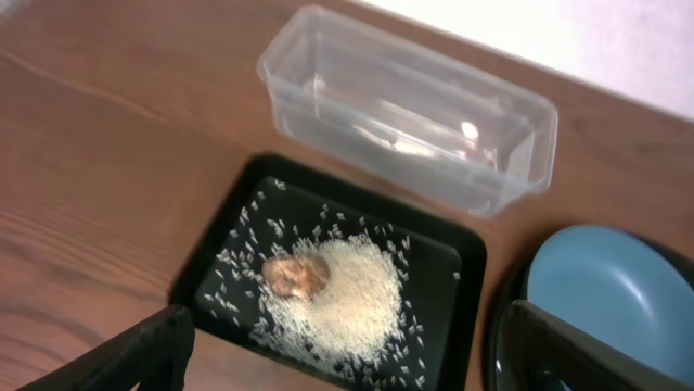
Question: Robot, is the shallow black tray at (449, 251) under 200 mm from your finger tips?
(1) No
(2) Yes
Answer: 1

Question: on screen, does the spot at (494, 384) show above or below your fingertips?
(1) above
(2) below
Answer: 2

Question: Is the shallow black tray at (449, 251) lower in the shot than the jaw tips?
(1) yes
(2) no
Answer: 2

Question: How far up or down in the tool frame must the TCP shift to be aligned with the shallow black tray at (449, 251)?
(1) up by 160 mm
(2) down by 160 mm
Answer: 2

